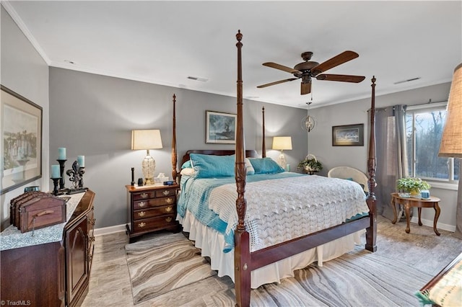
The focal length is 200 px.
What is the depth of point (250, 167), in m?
3.590
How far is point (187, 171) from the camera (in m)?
3.297
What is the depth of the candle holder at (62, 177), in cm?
223.4
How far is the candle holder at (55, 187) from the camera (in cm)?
208.8
